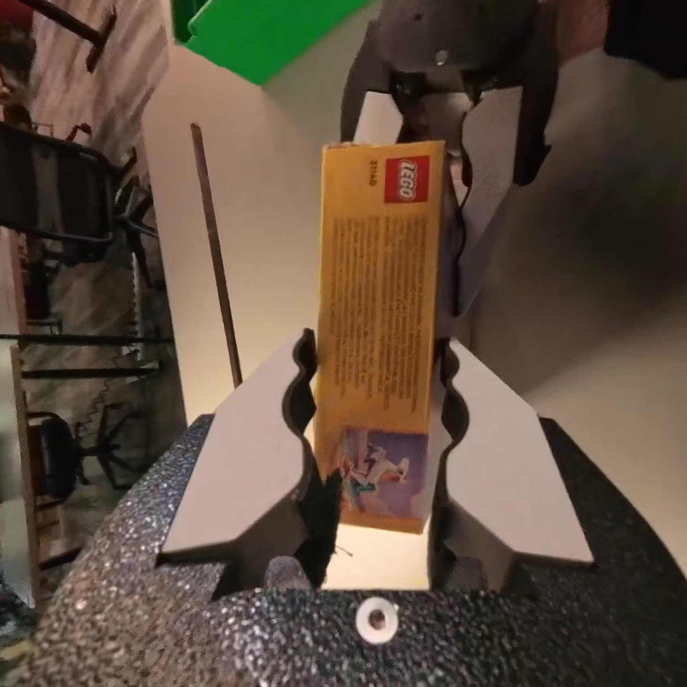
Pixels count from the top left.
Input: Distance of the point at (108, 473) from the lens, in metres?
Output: 2.663 m
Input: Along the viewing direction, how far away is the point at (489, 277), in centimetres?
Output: 28.9 cm
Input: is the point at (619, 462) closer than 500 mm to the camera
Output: Yes
